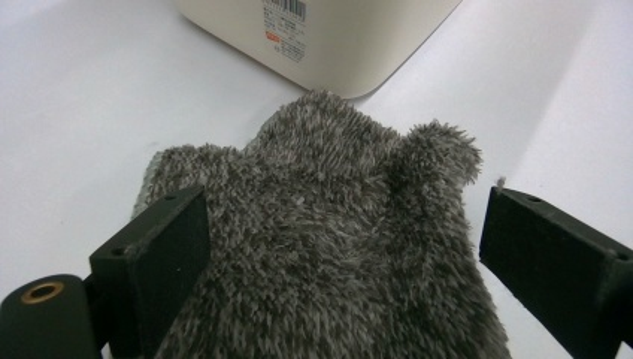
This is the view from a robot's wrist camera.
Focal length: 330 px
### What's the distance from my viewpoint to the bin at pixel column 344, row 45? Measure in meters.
0.160 meters from the camera.

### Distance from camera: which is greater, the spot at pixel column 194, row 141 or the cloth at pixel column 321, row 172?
The spot at pixel column 194, row 141 sits farther back.

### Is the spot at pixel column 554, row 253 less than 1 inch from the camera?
no

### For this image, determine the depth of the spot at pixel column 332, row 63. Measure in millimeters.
171 millimeters from the camera.

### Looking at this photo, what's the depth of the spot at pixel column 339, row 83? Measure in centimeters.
Roughly 18.2 centimeters from the viewpoint.

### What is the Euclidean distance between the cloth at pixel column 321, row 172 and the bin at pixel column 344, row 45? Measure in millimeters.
My estimate is 66 millimeters.

